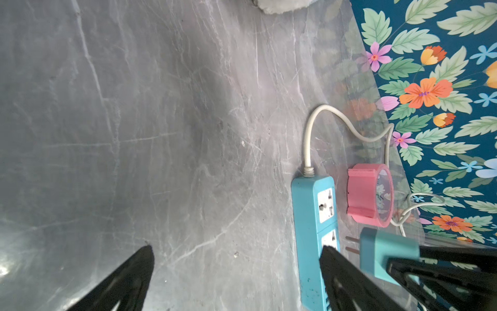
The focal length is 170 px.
1. Poking the teal plug adapter at (387,253) so it moves away from the image's vertical centre line: left or right side?
left
2. Pulled directly away from the camera, would the pink alarm clock at (368,196) lead the way ahead of the teal plug adapter at (387,253)?
yes
3. For a time-of-flight sensor at the lens, would the teal plug adapter at (387,253) or the pink alarm clock at (368,196) return its echo later? Answer the teal plug adapter at (387,253) or the pink alarm clock at (368,196).
the pink alarm clock
4. If only the pink alarm clock at (368,196) can be moved, which way, right or left, should it go in the camera image to line up with the gripper?
left
5. Reading the image from its top edge downward, does the pink alarm clock at (368,196) come before the teal plug adapter at (387,253)?
yes
6. If a wipe transition reveals the image starting from the left edge, is the gripper revealed after or before the pink alarm clock at (368,196)?
before
